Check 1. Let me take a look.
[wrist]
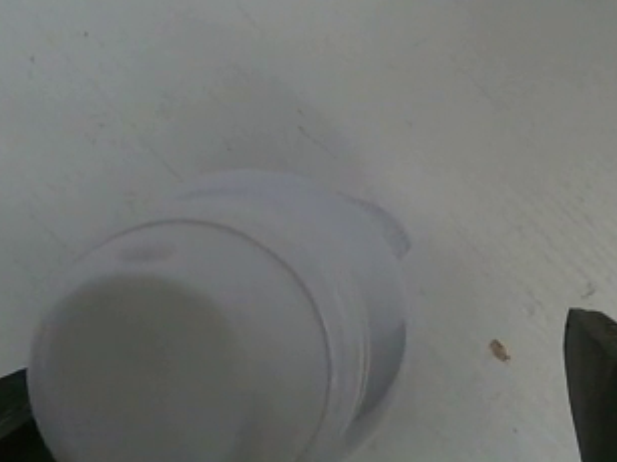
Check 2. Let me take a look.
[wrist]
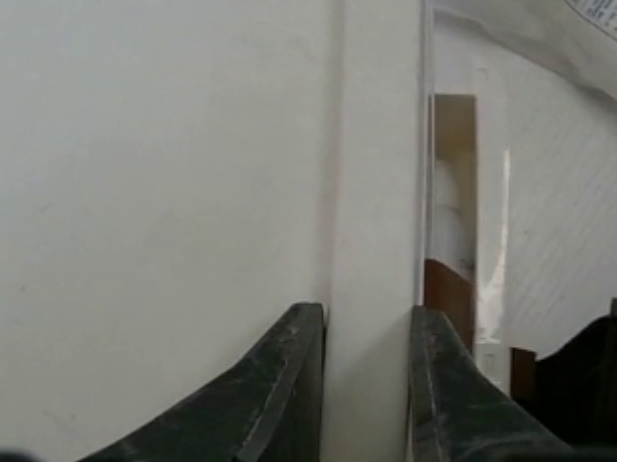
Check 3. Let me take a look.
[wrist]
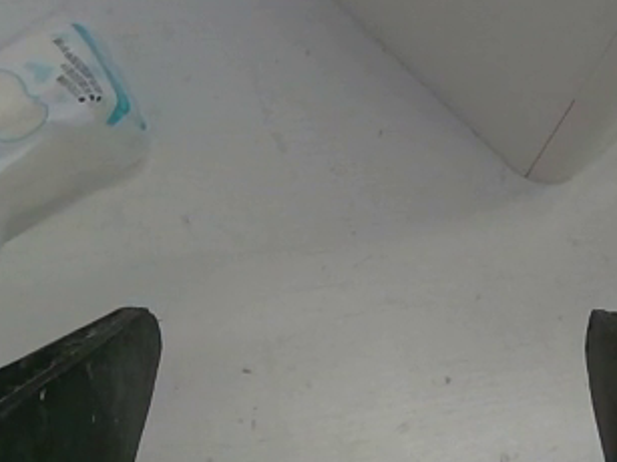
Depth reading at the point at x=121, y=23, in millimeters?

446 millimetres

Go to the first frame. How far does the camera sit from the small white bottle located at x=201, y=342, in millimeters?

85 millimetres

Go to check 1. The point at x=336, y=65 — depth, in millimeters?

223 millimetres

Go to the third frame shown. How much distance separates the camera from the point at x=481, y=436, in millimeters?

362 millimetres

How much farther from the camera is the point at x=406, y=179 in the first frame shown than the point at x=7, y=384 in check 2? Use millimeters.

61 millimetres

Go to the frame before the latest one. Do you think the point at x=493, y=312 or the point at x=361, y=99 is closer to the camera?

The point at x=361, y=99

